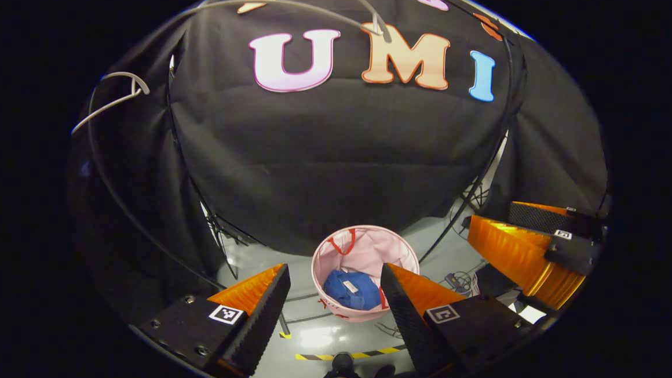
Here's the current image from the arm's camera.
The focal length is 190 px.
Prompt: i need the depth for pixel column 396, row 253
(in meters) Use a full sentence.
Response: In this image, the depth of pixel column 396, row 253 is roughly 0.639 meters.

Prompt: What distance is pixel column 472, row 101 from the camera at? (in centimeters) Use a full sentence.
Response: Pixel column 472, row 101 has a depth from the camera of 53.0 centimeters.

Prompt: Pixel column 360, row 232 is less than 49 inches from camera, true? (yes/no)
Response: Yes.

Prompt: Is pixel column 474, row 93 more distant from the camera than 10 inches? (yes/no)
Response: Yes.

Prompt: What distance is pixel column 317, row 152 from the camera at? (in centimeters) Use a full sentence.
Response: The range from the camera to pixel column 317, row 152 is 65.3 centimeters.

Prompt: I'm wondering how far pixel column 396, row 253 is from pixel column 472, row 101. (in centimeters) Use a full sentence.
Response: The distance from pixel column 472, row 101 to pixel column 396, row 253 is 77.9 centimeters.

